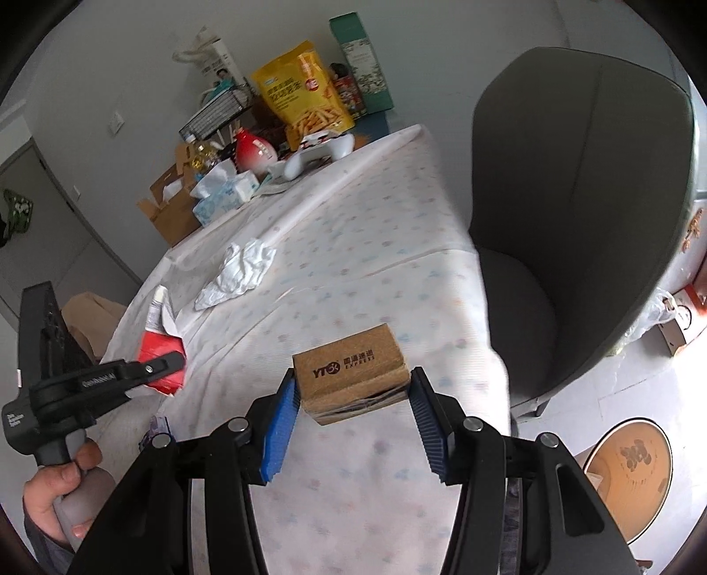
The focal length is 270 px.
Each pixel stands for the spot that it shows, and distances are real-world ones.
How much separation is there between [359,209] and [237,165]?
1.486ft

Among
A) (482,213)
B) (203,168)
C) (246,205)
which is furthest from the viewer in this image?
(203,168)

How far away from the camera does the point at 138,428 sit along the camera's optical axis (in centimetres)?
22.4

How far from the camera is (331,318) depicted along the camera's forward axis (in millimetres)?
212

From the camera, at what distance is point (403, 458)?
12.7 cm

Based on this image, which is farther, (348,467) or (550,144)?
(550,144)

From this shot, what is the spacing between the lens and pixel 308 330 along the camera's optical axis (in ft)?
0.703

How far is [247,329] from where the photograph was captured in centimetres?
24.7

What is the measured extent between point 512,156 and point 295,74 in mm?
544

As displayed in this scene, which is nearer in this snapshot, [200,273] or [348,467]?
[348,467]

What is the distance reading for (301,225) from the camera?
331mm

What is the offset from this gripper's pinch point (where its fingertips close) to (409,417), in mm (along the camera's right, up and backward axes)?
(30, -28, -11)

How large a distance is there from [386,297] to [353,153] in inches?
10.67

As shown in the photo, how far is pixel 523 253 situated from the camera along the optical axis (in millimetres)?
489

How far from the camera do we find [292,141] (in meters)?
0.649

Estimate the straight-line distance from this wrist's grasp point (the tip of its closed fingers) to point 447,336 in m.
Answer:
0.070

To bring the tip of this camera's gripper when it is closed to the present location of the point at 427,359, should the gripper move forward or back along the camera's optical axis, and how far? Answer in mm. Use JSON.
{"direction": "forward", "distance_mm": 31}

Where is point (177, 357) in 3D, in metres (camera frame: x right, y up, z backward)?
(-0.151, -0.046, -0.195)

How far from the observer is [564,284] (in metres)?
0.362

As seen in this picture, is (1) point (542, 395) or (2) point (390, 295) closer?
(2) point (390, 295)

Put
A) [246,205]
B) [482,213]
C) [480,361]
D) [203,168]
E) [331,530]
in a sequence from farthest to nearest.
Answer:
[203,168], [482,213], [246,205], [480,361], [331,530]

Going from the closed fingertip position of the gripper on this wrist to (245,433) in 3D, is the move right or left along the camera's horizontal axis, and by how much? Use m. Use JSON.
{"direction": "left", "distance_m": 0.034}

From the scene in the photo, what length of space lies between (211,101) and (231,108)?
0.076 meters

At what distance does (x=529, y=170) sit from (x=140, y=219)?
1.668 metres

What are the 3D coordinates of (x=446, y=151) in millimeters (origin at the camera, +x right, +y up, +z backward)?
(320, 527, -797)

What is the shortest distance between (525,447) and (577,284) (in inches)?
15.25

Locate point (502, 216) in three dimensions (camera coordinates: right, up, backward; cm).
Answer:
(31.4, 18.4, -49.1)
